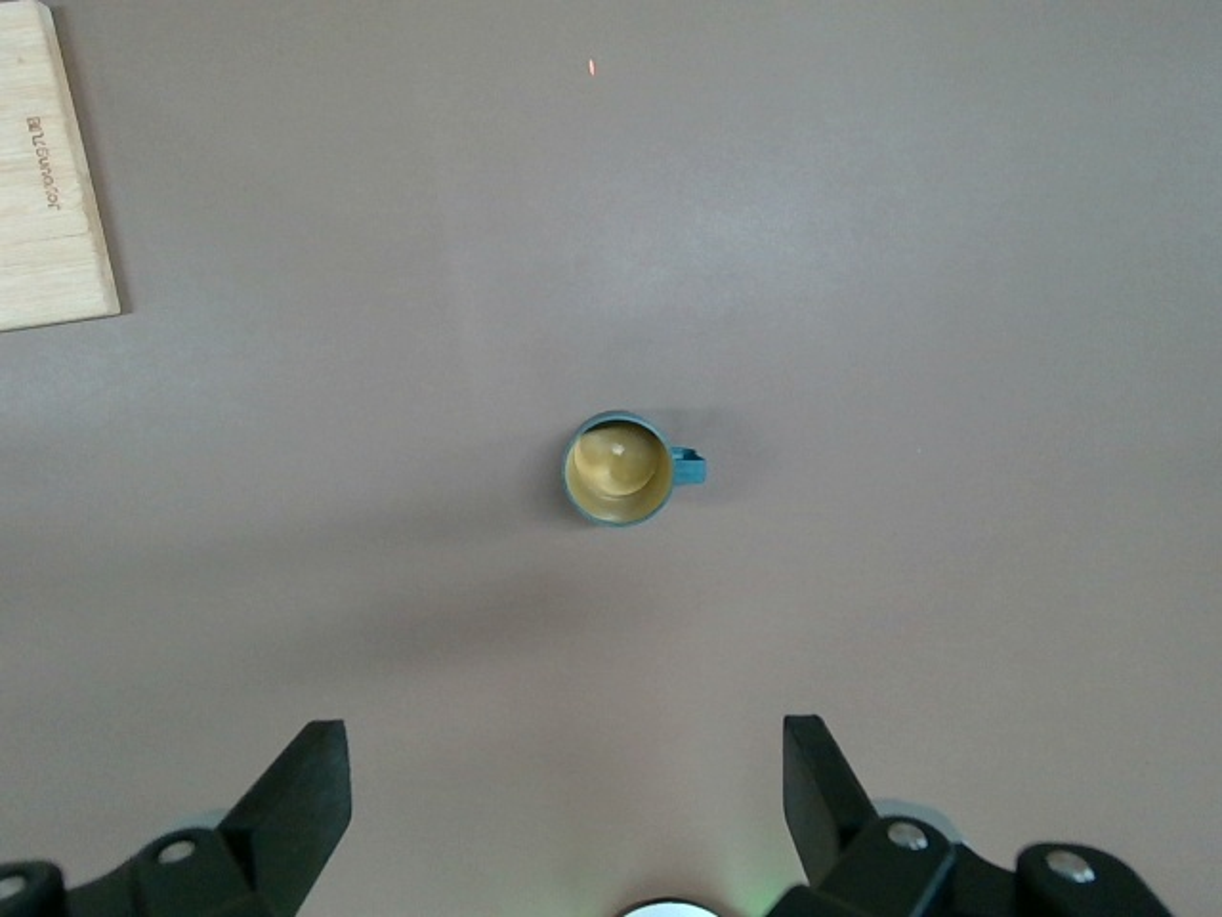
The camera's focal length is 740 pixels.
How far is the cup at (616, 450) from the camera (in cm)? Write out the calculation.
Real size ~ 9.2 cm
Endpoints: (595, 417), (657, 511)
Size in pixels = sqrt((657 - 595)**2 + (511 - 417)**2) = 113 px
Depth = focal length * real size / size in pixels = 740 * 9.2 / 113 = 60.2 cm
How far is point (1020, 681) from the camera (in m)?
0.66
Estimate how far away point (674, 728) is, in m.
0.66
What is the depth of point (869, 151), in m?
0.59
